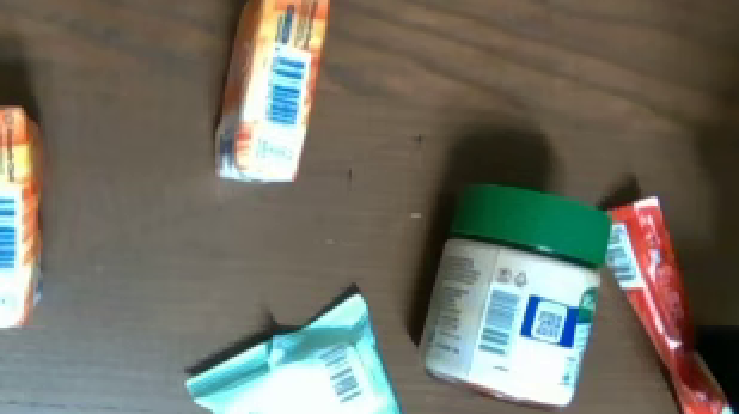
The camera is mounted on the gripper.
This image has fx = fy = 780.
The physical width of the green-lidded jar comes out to 6.4 centimeters.
